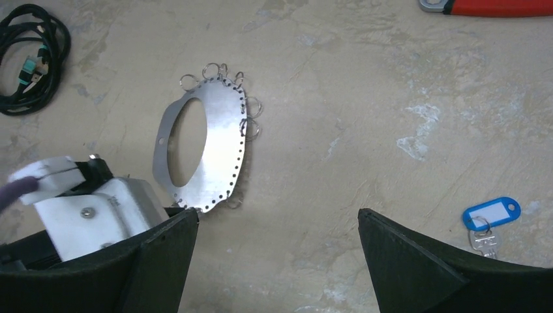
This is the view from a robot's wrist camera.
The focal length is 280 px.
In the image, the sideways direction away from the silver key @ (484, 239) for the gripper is left.
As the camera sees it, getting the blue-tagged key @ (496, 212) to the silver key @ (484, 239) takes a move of 10 mm left, 25 mm down and 1 mm forward.
